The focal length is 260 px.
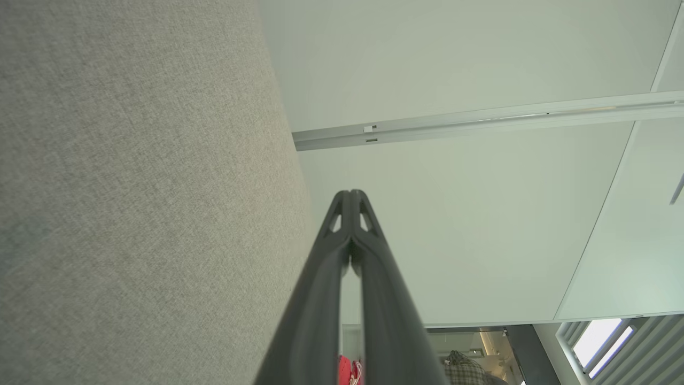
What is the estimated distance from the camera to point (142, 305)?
0.151 meters

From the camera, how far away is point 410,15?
0.608 metres

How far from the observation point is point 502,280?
3.457 feet

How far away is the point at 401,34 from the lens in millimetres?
630

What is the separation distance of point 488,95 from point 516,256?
65.3cm

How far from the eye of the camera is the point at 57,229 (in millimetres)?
113

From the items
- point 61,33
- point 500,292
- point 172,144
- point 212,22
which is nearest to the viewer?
point 61,33

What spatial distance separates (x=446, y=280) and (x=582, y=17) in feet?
3.105

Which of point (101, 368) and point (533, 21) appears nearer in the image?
point (101, 368)

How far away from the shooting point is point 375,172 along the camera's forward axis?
0.843 meters

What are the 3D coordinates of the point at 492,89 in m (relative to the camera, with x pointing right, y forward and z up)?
(0.391, 0.679, 0.241)

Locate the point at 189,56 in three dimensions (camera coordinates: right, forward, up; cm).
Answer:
(-12.3, 20.3, 9.9)

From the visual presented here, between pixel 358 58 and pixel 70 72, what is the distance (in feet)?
2.062

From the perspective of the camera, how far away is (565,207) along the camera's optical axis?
0.851 m

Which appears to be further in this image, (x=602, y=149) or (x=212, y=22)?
(x=602, y=149)

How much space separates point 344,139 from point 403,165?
0.203 m

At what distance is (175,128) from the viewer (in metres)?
0.184

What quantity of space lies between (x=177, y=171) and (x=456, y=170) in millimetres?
790

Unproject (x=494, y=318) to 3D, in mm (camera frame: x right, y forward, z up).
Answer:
(700, 1181, -642)

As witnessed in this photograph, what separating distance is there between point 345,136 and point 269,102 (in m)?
0.444

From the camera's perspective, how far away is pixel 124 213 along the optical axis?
14.4cm

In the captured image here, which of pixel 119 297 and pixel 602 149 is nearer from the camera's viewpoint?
pixel 119 297

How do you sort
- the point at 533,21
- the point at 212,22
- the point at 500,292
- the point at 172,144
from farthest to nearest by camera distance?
1. the point at 500,292
2. the point at 533,21
3. the point at 212,22
4. the point at 172,144
